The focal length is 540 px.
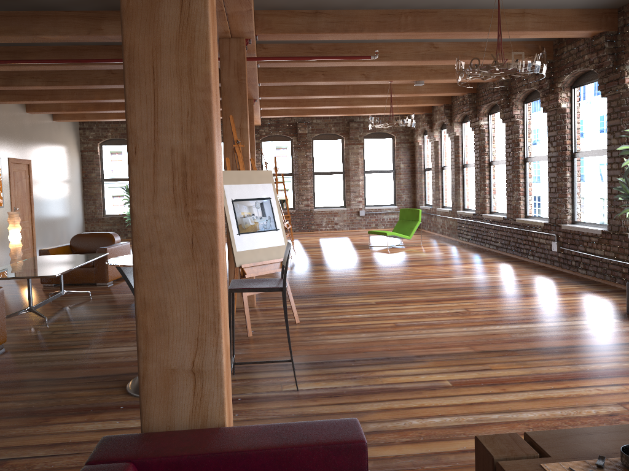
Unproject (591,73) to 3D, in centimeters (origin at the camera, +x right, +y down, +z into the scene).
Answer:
(377, -187, 742)

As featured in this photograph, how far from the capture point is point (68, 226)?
543 inches

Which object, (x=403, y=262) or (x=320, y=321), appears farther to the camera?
(x=403, y=262)

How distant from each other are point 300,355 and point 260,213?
5.27 ft

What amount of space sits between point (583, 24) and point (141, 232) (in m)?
6.43

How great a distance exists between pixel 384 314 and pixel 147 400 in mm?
4120

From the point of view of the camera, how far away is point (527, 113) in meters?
9.34

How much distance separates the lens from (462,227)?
12.1 meters

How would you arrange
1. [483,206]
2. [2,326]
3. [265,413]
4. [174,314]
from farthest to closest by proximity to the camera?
[483,206]
[2,326]
[265,413]
[174,314]

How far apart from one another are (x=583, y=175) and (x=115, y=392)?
22.2 ft

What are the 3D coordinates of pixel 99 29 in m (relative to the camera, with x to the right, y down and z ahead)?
(-2.37, -2.00, 6.00)

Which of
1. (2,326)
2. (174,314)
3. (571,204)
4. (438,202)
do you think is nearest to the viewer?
(174,314)

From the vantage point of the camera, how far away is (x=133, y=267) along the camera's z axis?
6.02ft

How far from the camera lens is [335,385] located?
3781 millimetres

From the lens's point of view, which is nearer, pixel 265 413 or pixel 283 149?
pixel 265 413

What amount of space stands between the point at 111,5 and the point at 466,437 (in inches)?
213

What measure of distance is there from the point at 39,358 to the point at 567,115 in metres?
7.37

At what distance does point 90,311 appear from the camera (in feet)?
20.8

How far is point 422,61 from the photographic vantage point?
7.83 meters

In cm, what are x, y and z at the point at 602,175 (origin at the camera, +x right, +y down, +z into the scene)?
(385, -47, 729)

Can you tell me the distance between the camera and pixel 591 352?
429cm

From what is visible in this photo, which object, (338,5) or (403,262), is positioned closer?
(338,5)

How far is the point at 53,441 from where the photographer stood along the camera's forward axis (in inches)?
121
